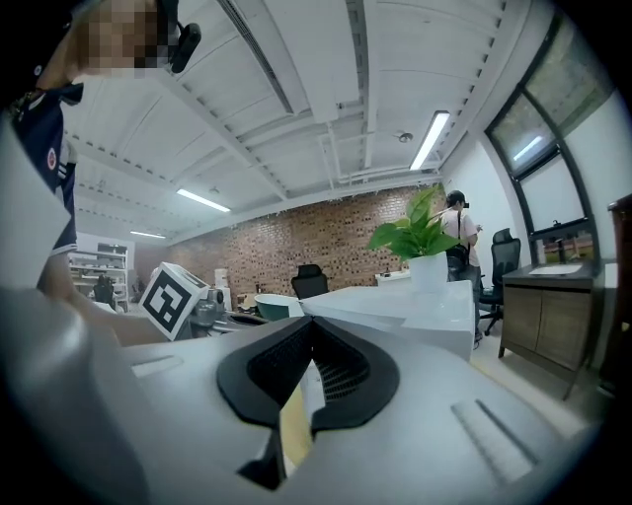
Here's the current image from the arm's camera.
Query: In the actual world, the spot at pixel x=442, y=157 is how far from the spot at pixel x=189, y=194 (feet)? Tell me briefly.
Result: Estimated: 15.1 feet.
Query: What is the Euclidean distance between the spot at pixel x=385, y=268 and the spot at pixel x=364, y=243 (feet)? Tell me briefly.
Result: Best guess: 2.0 feet.
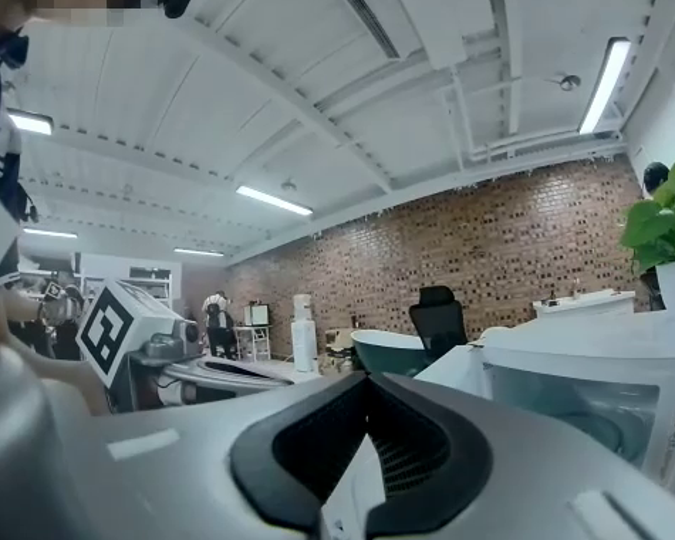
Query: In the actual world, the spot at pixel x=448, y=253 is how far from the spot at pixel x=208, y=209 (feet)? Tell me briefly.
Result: Estimated: 13.5 feet.
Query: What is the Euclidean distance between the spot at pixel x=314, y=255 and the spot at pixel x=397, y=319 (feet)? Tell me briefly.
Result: Best guess: 6.5 feet.
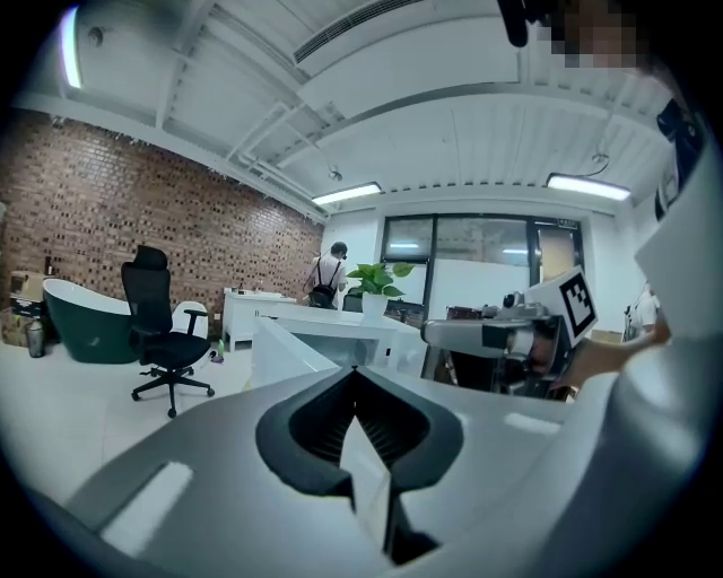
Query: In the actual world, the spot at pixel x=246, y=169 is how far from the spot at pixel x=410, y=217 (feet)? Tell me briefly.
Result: Estimated: 9.6 feet.
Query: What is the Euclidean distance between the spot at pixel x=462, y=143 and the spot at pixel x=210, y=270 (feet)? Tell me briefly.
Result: Best guess: 12.0 feet.
